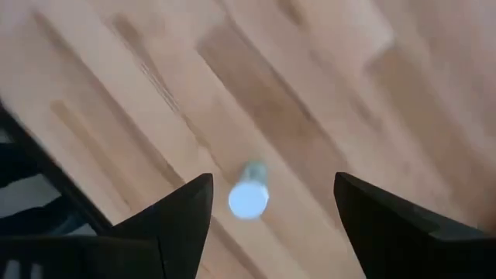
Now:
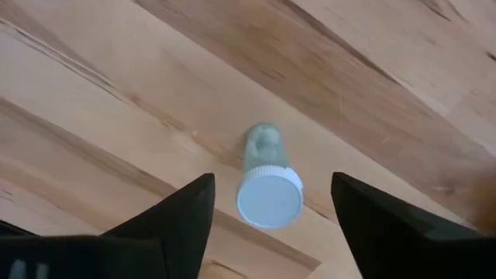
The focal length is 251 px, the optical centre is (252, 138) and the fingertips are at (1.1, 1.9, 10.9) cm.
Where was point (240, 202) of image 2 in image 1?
[230, 201]
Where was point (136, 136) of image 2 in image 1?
[176, 141]
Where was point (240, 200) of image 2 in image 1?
[230, 199]
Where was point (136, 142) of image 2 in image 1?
[175, 146]
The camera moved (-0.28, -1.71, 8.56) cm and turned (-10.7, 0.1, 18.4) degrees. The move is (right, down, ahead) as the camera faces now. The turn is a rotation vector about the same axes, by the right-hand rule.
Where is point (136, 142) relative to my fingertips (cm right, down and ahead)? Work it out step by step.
Same point in image 1: (175, 146)
Lens distortion: small
With the camera's turn undone = (175, 146) rotated by (10.7, -0.1, -18.4) degrees = (173, 124)
Shift in x = 173 - 136 = 37 px
Pixels from centre = 173 - 252 = -79 px
Depth = (focal length * move right - pixels from centre * move ahead) / shift = (251 * (-0.28) - (-79) * 8.56) / 37 = (-70.28 - (-676.24)) / 37 = 605.96 / 37 = 16.4 cm
Right of the camera = (x - centre x) * depth / focal length = (136 - 252) * 16.4 / 251 = -7.6 cm
Down from the camera = (y - centre y) * depth / focal length = (142 - 138) * 16.4 / 251 = 0.3 cm
From the fingertips = (right, down, depth) - fingertips = (-7.6, 0.3, 16.4) - (1.1, 1.9, 10.9) = (-8.7, -1.6, 5.5) cm
Between the fingers? no
